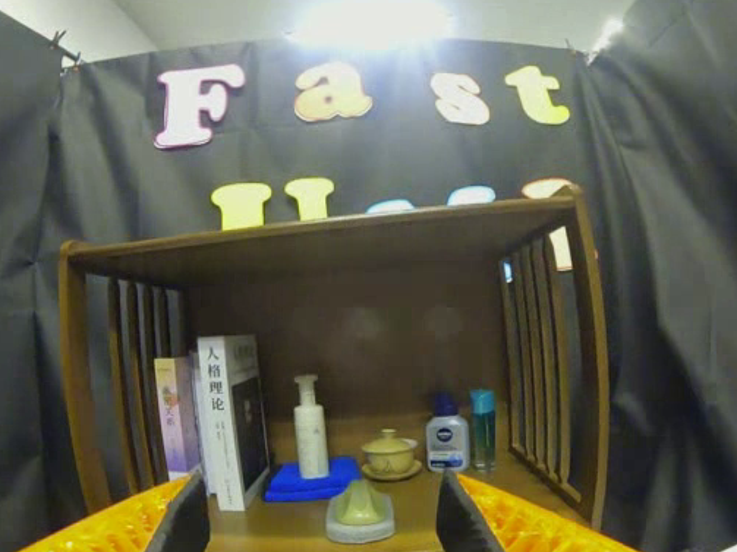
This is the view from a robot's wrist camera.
Q1. Length of the straight line joining the spot at (652, 62) and the countertop located at (290, 541)? Use millimeters. Number only.
A1. 1623

Q2. How far is the spot at (594, 319) away from the spot at (248, 508)? Use millimeters. Number only.
A2. 489

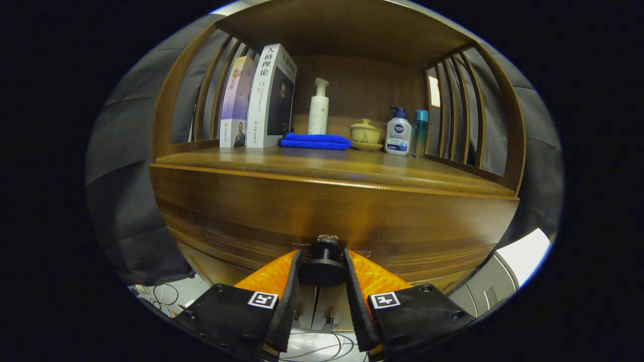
Q3. Length of the straight line joining the black knob located at (322, 265) and the spot at (273, 289)? Use millimeters. Number only.
A3. 43

Q4. How far is the spot at (210, 210) away from the spot at (317, 90)? Use millimeters. Number only.
A4. 368

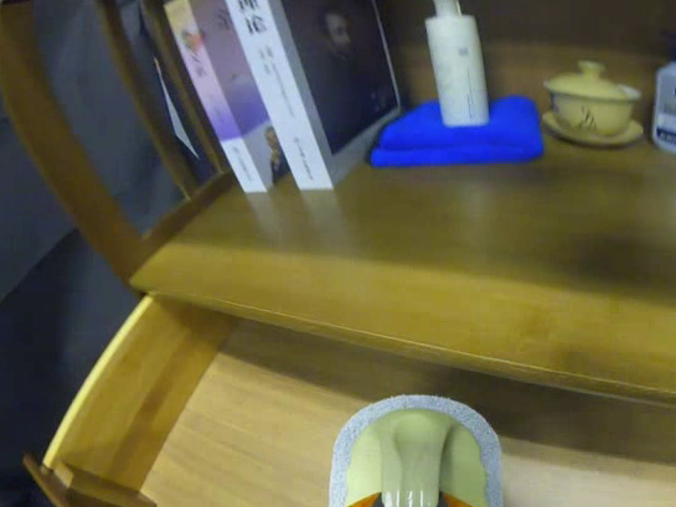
Q5. Length of the straight line joining the white pump bottle located at (457, 56) and the pale green scrubber located at (412, 453)? Use millimeters. Number only.
A5. 336

Q6. How far is the lidded yellow teacup located at (593, 104) away from the countertop located at (510, 248)? Use millimeters. Number only.
A6. 174

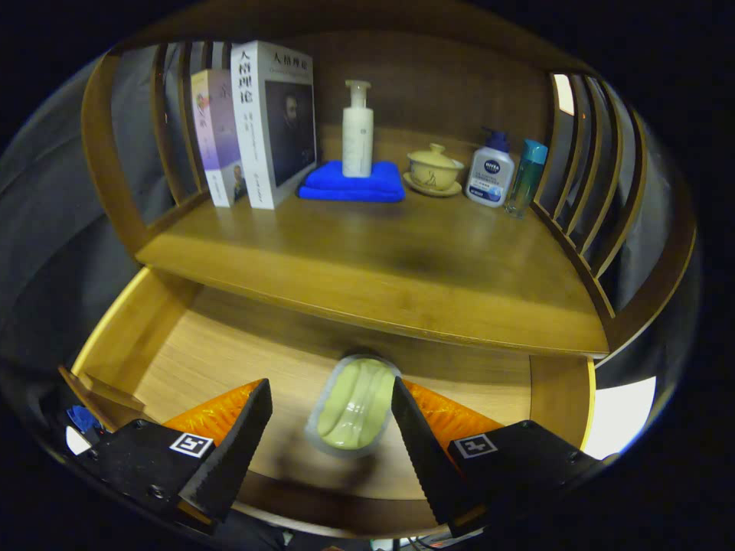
Q7. Length of the straight line joining the white pump bottle located at (357, 130) and the teal bottle located at (526, 177)? Use millimeters. Number only.
A7. 246

Q8. How far is the saucer located at (433, 192) away from the folded blue cloth located at (351, 184)? Use millimeters. Number only.
A8. 115

